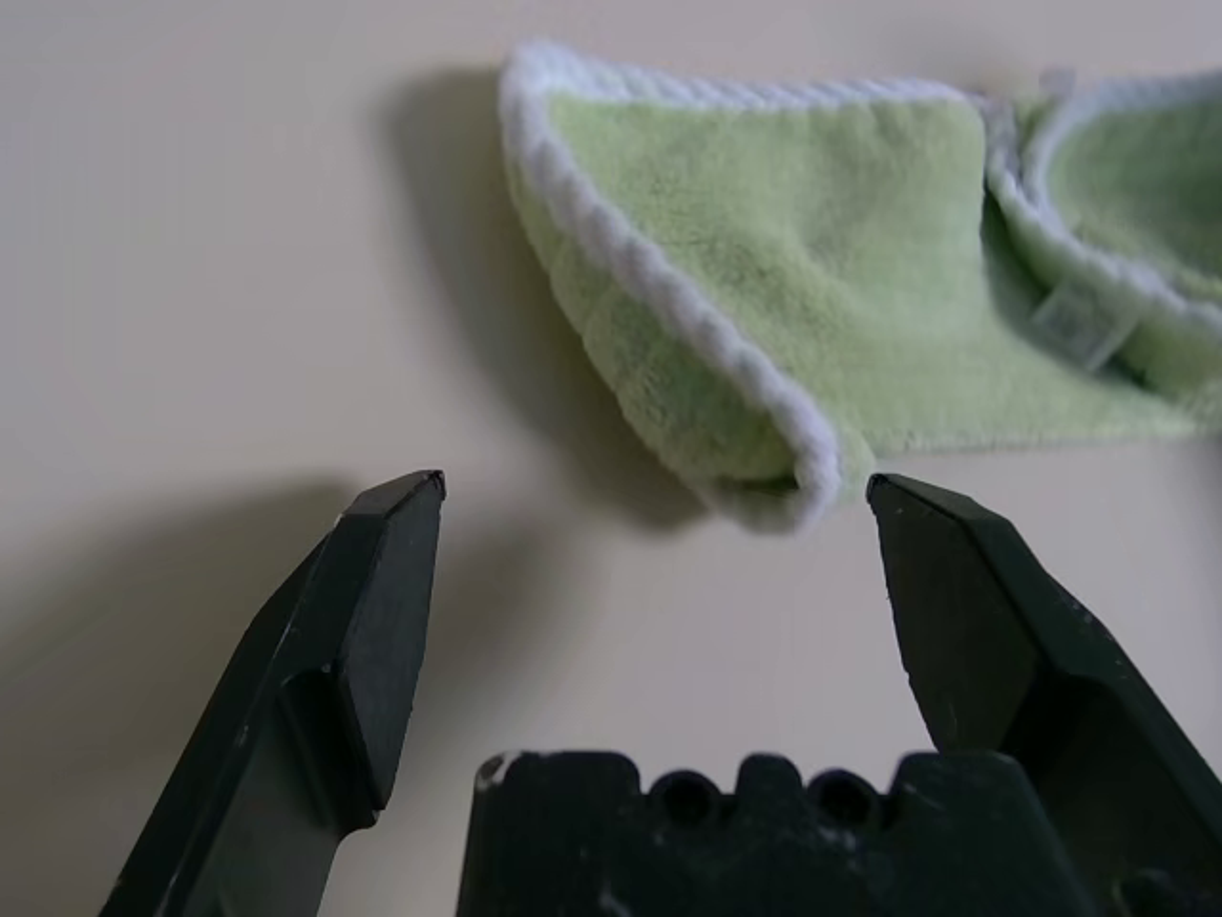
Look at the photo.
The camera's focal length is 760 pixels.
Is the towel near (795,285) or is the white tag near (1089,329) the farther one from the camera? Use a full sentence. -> Of the towel near (795,285) and the white tag near (1089,329), the one with the larger depth is the white tag.
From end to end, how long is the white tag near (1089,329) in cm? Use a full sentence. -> Tip to tip, the white tag near (1089,329) measures about 2.5 cm.
